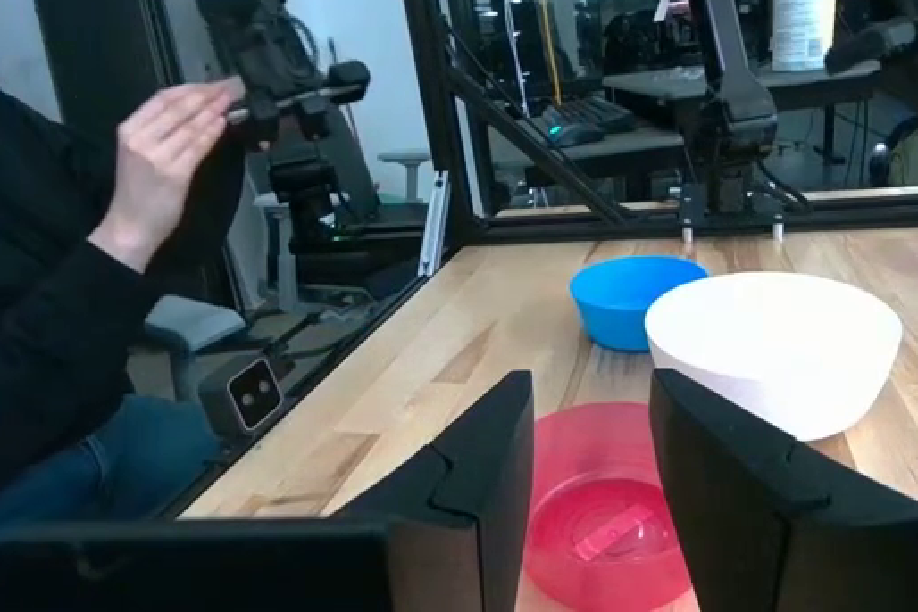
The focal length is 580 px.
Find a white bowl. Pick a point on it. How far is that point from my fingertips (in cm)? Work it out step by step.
Where the fingertips would meet: at (596, 393), depth ≈ 10.9 cm
White bowl: at (781, 338), depth ≈ 43.9 cm
Ahead = object depth - fingertip depth = 43.9 - 10.9 = 33.0 cm
Right of the fingertips ≈ 17.2 cm
Down from the fingertips ≈ 1.5 cm
Total distance = √(ahead² + right² + down²) = √(33.0² + 17.2² + 1.5²) = 37.2 cm
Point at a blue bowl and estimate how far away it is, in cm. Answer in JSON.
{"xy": [618, 284], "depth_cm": 55.0}
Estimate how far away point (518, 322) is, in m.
0.570
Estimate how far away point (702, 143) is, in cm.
70.8
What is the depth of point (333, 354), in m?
0.543
